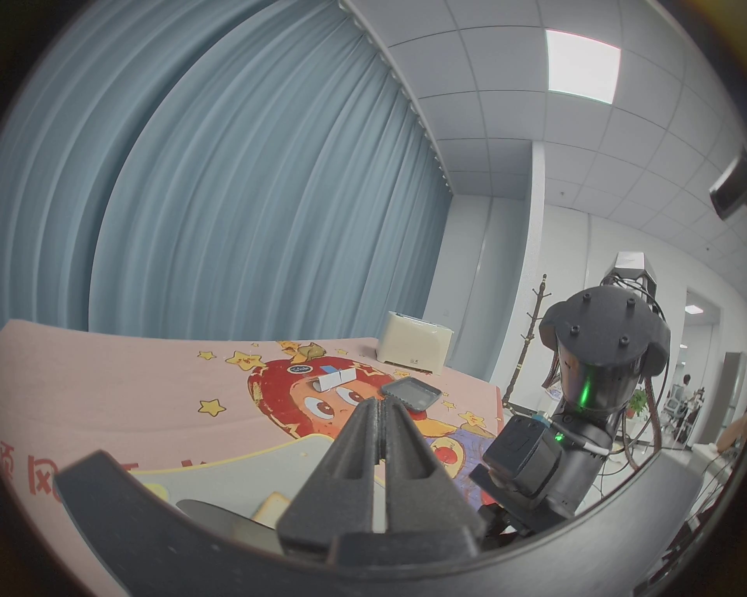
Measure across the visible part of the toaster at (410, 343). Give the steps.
Actual size: about 23.1 cm
Edge pixels: (381, 335), (447, 354)
Apparent size = sqrt((447 - 381)^2 + (354 - 335)^2) = 69 px
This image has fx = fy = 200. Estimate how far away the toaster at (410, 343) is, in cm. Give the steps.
Distance from the camera = focal length * actual size / apparent size = 200 * 23.1 / 69 = 67.0 cm
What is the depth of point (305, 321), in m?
1.268
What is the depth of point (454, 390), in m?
0.535
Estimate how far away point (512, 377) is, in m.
2.120
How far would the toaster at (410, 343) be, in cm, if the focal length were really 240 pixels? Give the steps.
Distance from the camera = focal length * actual size / apparent size = 240 * 23.1 / 69 = 80.3 cm
